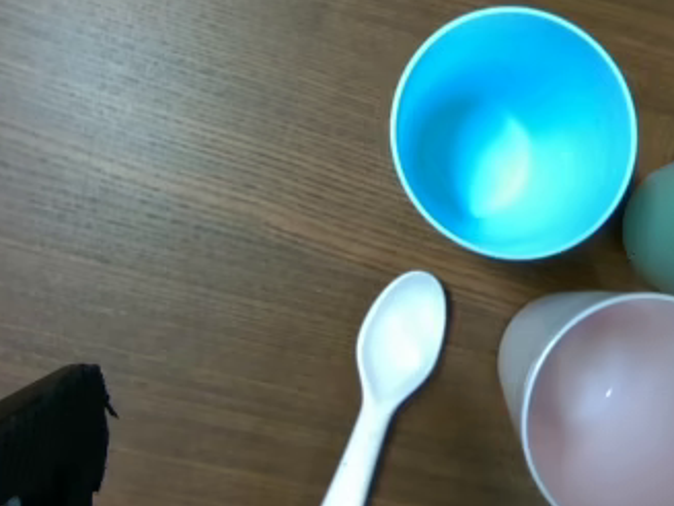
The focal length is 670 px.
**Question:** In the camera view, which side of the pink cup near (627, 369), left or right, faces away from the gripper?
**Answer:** Right

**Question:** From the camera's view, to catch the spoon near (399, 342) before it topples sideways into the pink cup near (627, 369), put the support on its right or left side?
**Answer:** Right

